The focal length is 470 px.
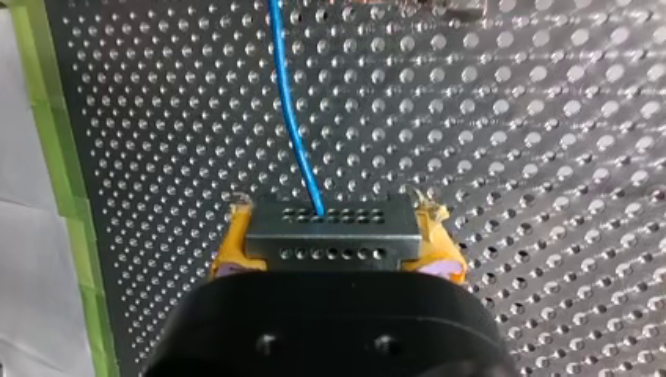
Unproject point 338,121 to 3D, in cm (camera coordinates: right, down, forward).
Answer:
(0.5, -5.2, 34.3)

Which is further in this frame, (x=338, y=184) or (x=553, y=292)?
(x=338, y=184)

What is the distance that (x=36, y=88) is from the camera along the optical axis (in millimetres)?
467

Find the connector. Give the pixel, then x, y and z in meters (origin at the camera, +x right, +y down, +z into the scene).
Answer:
(330, 239), at (0.000, 0.012, 0.122)

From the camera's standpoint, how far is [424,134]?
1.046ft

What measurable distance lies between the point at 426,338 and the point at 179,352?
39mm

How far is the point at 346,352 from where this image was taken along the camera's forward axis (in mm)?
74

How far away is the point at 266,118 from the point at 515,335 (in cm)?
24.5

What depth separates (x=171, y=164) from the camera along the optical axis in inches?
16.67

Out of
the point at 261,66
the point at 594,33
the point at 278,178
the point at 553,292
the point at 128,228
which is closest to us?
the point at 594,33

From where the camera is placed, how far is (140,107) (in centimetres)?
41.7

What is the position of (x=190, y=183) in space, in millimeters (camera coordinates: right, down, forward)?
(-126, -10, 421)

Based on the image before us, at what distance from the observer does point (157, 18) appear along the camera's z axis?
1.241 ft

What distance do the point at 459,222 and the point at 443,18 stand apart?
136mm

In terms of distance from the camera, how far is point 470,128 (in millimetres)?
305

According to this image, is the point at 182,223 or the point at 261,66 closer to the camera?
the point at 261,66

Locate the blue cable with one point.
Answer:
(291,118)

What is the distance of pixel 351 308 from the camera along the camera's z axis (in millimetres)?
83

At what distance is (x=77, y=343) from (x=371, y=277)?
620 millimetres
